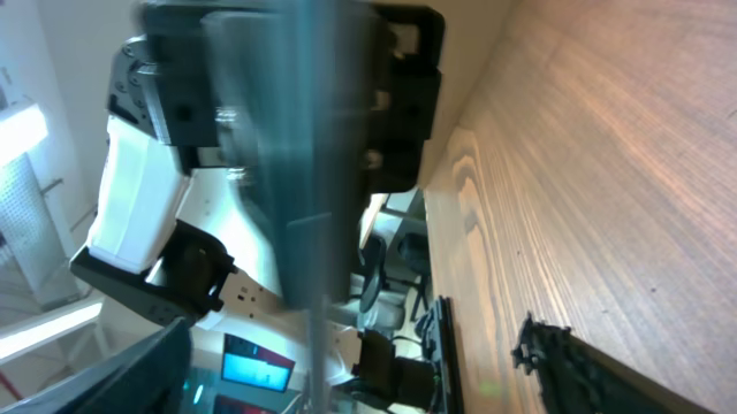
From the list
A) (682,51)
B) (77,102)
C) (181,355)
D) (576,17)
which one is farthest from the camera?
(77,102)

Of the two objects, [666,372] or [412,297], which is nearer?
[666,372]

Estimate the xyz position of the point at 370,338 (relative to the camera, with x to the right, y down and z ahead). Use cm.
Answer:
(0.7, 18.3, 51.4)

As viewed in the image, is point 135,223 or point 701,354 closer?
point 701,354

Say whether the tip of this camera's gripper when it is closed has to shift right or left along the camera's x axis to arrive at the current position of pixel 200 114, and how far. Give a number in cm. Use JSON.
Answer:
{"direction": "left", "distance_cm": 5.8}

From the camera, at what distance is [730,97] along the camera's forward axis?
0.832 ft

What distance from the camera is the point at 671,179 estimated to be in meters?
0.278

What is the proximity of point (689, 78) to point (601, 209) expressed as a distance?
0.396 feet

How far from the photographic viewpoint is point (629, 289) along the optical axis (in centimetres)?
29.0

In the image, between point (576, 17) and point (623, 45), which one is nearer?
point (623, 45)

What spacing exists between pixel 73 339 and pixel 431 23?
4534mm

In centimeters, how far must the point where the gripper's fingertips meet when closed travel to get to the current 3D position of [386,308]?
291.5

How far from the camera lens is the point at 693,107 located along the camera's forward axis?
0.278 meters

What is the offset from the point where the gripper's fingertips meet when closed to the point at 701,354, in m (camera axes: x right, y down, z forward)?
(0.207, 0.057, 0.133)

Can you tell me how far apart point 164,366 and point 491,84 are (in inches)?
29.11

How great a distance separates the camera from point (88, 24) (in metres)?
2.047

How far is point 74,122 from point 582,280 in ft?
9.886

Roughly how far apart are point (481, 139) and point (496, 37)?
229mm

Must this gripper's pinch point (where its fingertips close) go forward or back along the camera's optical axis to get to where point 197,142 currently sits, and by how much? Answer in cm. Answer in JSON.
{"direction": "forward", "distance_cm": 4.5}

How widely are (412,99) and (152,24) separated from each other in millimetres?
89

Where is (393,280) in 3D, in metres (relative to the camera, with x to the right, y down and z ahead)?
(0.221, 0.581, 2.925)

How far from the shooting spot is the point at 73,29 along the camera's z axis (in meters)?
2.062

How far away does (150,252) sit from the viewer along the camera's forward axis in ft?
1.193

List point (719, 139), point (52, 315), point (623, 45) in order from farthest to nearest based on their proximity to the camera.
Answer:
point (52, 315) > point (623, 45) > point (719, 139)

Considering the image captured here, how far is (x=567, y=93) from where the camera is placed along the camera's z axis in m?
0.447

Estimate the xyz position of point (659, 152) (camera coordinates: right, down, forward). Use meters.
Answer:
(0.236, -0.043, 0.296)

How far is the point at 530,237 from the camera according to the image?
443 millimetres
